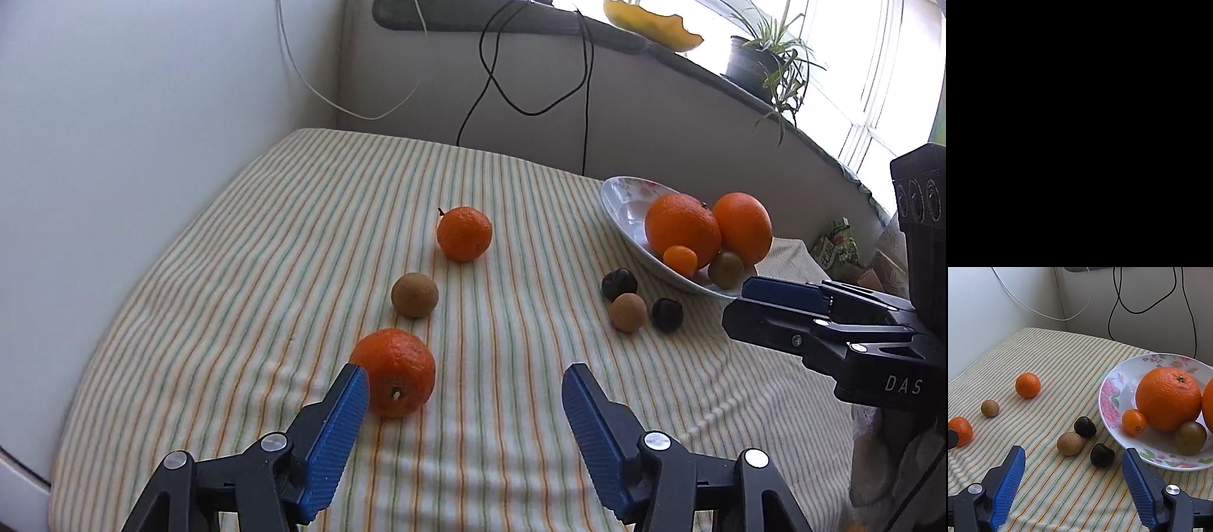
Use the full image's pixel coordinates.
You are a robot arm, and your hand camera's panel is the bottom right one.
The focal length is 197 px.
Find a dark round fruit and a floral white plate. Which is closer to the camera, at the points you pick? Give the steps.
Dark round fruit: at (1102, 455), depth ≈ 18.1 cm
Floral white plate: at (1114, 394), depth ≈ 22.5 cm
Comparison: 18.1 < 22.5
Closer to the camera: dark round fruit
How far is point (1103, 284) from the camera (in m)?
0.452
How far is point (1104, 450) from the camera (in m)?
0.183
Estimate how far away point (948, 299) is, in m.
0.309
